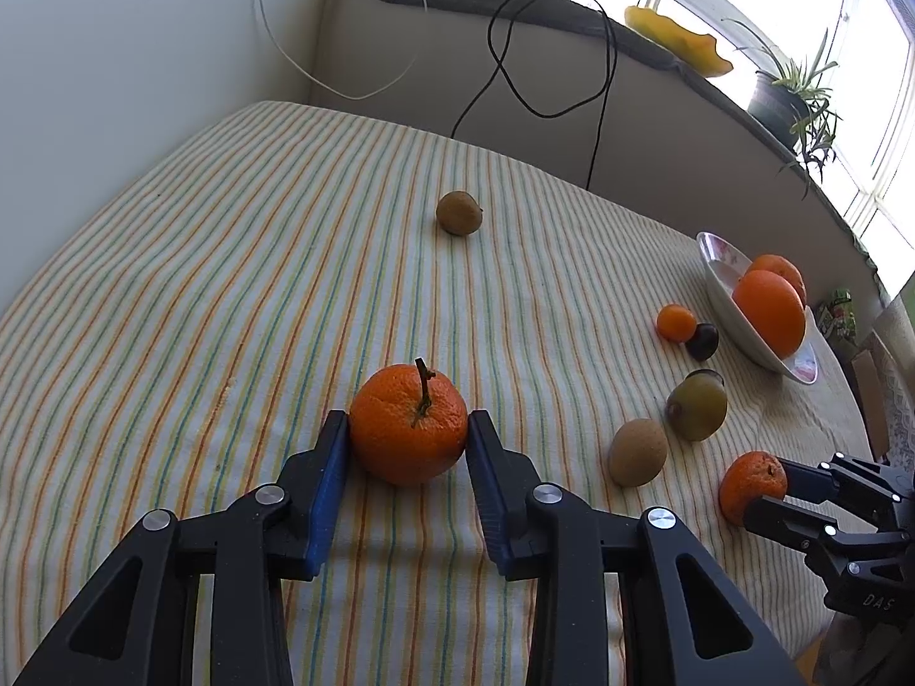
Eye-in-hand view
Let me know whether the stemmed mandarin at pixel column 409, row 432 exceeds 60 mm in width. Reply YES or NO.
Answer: NO
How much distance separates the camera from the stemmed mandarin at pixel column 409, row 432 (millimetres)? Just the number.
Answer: 101
